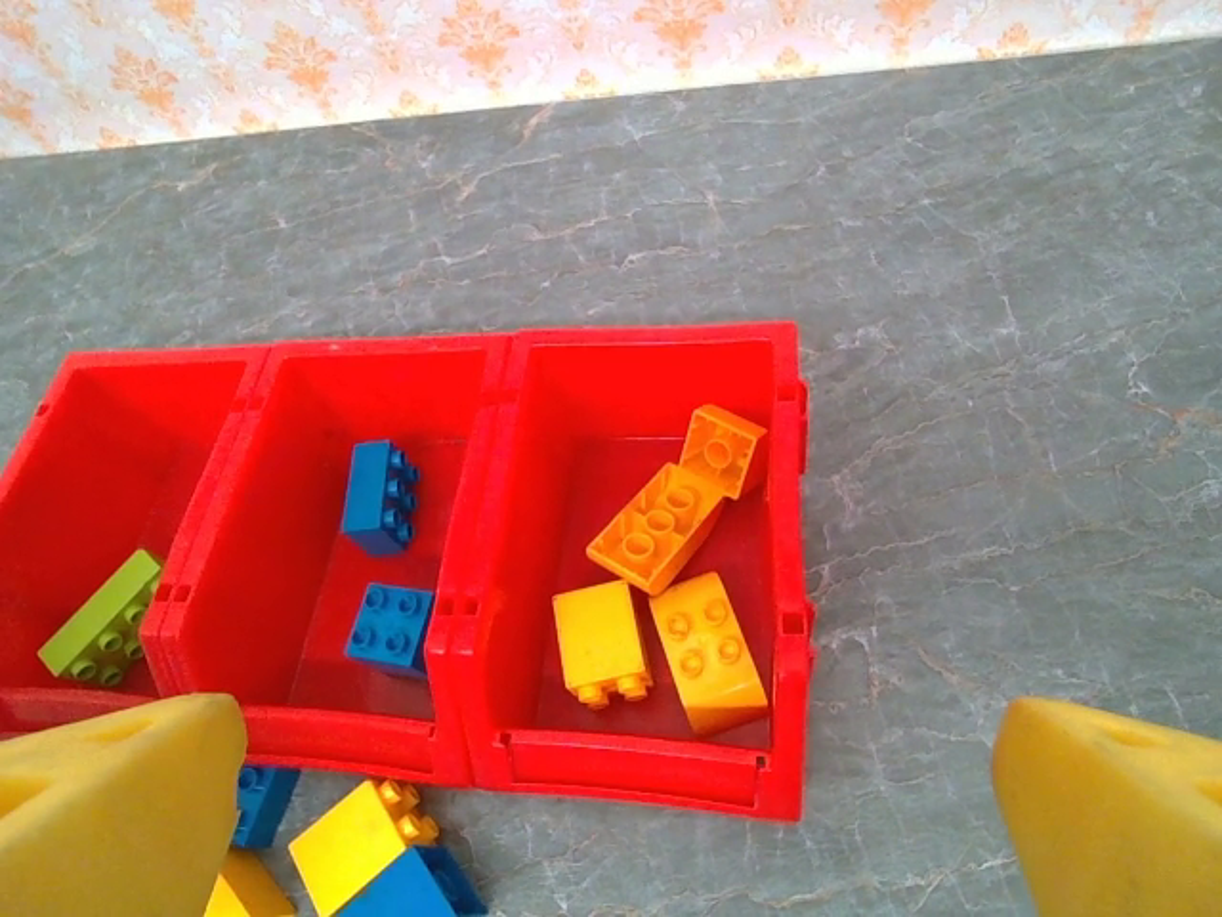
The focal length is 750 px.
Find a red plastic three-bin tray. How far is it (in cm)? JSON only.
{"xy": [650, 344], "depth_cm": 30.9}
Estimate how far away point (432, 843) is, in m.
0.30
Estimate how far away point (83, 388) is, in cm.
37.3
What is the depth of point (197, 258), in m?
0.52
